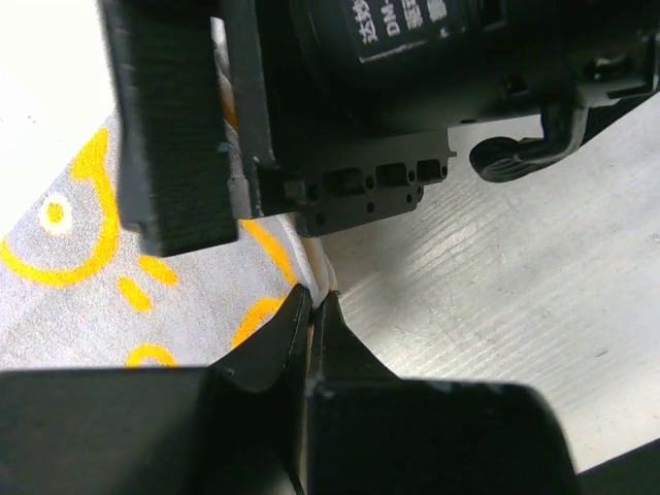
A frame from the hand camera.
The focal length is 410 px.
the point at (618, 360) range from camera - 19.0cm
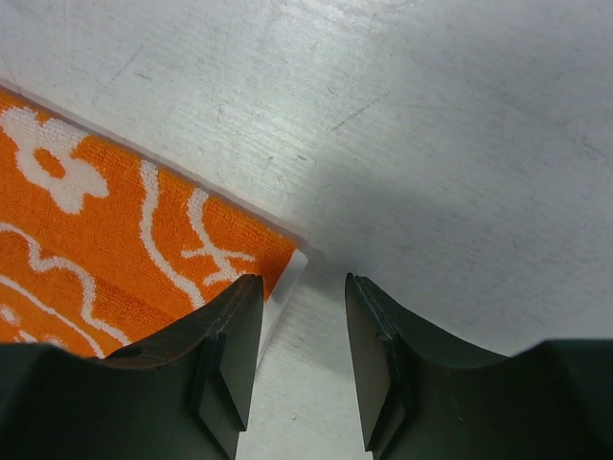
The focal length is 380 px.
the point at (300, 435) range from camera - 20.9cm
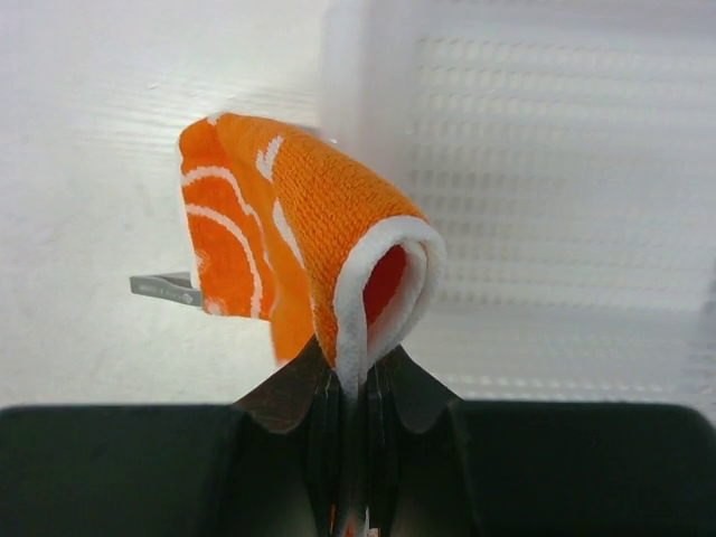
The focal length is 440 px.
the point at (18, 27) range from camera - 26.8cm
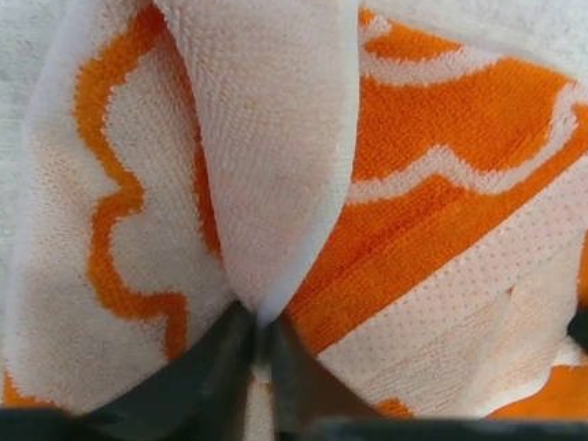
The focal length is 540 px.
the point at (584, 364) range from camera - 21.6cm
